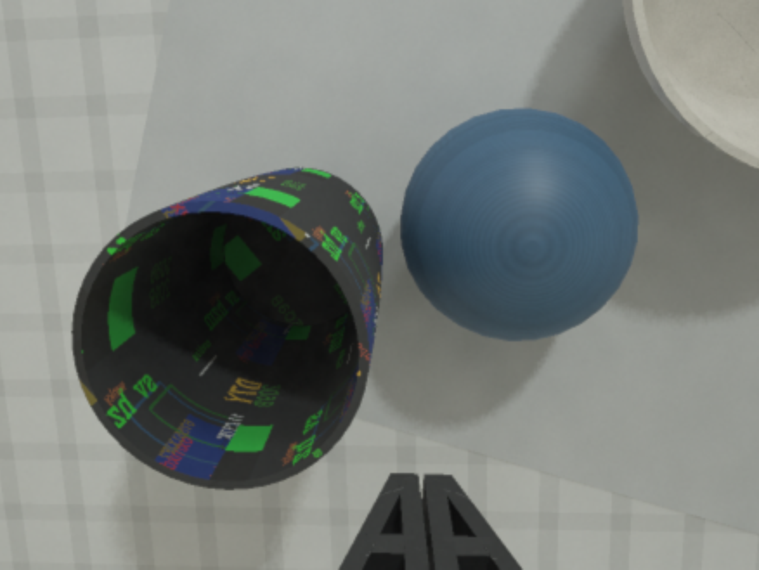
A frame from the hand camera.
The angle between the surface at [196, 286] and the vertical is 2 deg.
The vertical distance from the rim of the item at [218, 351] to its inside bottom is 10 cm.
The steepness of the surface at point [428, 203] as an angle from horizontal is 54 deg.
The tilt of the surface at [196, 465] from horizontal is 90 deg.
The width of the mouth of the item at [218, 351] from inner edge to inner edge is 6 cm.
